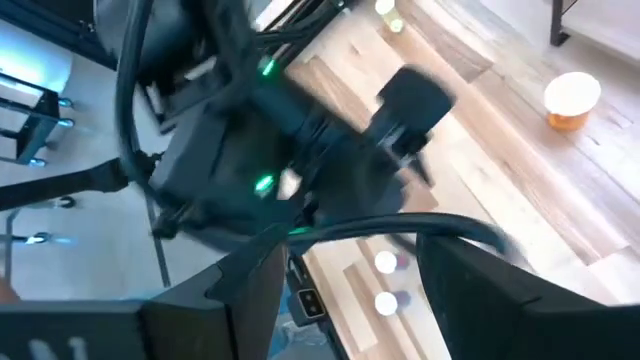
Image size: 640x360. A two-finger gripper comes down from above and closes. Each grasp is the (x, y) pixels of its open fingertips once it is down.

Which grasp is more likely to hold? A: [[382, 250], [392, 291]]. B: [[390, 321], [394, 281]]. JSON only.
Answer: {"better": "B", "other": "finger_hits_object"}

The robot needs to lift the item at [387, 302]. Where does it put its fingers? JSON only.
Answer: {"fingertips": [[389, 284], [399, 319]]}

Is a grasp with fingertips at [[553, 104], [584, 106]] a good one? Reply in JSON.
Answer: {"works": false, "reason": "too_narrow"}

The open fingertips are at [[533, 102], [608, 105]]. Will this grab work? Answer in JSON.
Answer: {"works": true}

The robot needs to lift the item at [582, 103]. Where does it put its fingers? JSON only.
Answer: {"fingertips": [[534, 103], [607, 107]]}

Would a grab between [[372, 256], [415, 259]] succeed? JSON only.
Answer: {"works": true}

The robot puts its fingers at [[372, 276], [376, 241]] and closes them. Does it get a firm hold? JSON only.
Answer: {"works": false, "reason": "slips"}

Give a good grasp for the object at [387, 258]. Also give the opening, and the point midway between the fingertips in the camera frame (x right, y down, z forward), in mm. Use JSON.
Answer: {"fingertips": [[389, 279], [393, 244]], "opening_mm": 46, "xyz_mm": [91, 106, 429]}

